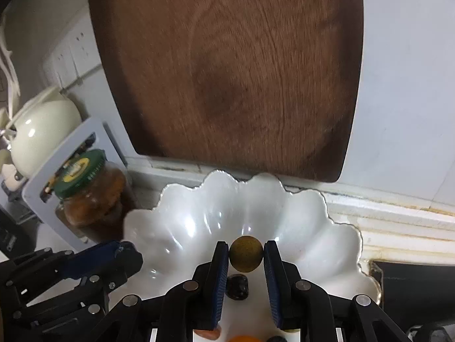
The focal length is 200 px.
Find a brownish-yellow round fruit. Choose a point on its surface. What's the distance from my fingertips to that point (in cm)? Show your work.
Where the fingertips would meet: at (247, 247), depth: about 12.9 cm
Brownish-yellow round fruit: at (245, 254), depth: about 11.7 cm
Forward = object depth - fingertip depth = 11.7 - 12.9 = -1.2 cm
Right of the fingertips: about -0.1 cm
Down from the fingertips: about 0.1 cm
Total distance = sqrt(forward^2 + right^2 + down^2) = sqrt((-1.2)^2 + (-0.1)^2 + 0.1^2) = 1.2 cm
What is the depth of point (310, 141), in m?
0.163
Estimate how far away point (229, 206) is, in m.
0.257
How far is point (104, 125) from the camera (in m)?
0.286
